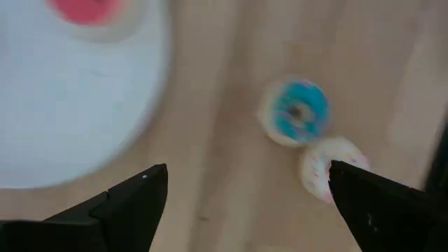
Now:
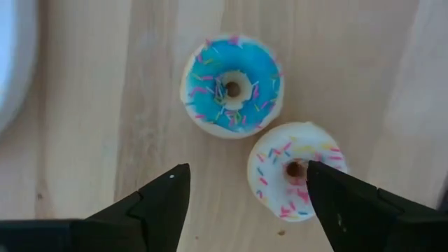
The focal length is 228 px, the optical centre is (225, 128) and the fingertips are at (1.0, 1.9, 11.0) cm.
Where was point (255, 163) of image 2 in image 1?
[309, 163]
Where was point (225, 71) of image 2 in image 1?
[295, 103]
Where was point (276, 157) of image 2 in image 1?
[324, 160]
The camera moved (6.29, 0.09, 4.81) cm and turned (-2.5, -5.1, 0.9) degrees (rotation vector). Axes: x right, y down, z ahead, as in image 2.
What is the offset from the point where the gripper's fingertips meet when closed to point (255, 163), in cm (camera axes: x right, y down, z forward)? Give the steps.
Same point in image 1: (309, 163)
Lens distortion: small
With the camera's turn undone = (309, 163) rotated by (2.5, 5.1, -0.9) degrees = (333, 152)
Disparity in x = 333 - 255 = 78 px
Pixels from centre = 333 - 225 = 108 px
Depth = (focal length * move right - pixels from centre * move ahead) / disparity = (228 * 6.29 - 108 * 4.81) / 78 = (1434.12 - 519.48) / 78 = 914.64 / 78 = 11.7 cm
Right of the camera = (x - centre x) * depth / focal length = (255 - 225) * 11.7 / 228 = 1.5 cm
Down from the camera = (y - centre y) * depth / focal length = (163 - 128) * 11.7 / 228 = 1.8 cm
From the fingertips = (right, down, depth) - fingertips = (1.5, 1.8, 11.7) - (1.0, 1.9, 11.0) = (0.5, -0.1, 0.7) cm
Is that point where the fingertips would close? maybe
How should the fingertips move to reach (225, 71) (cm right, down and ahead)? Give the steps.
Same point in image 1: (295, 103)
Lens distortion: small
With the camera's turn undone = (295, 103) rotated by (2.5, 5.1, -0.9) degrees = (318, 91)
Disparity in x = 318 - 225 = 93 px
Pixels from centre = 318 - 225 = 93 px
Depth = (focal length * move right - pixels from centre * move ahead) / disparity = (228 * 6.29 - 93 * 4.81) / 93 = (1434.12 - 447.33) / 93 = 986.79 / 93 = 10.6 cm
Right of the camera = (x - centre x) * depth / focal length = (225 - 225) * 10.6 / 228 = 0.0 cm
Down from the camera = (y - centre y) * depth / focal length = (71 - 128) * 10.6 / 228 = -2.6 cm
From the fingertips = (right, down, depth) - fingertips = (0.0, -2.6, 10.6) - (1.0, 1.9, 11.0) = (-1.0, -4.5, -0.4) cm
Is that point where the fingertips would close? no
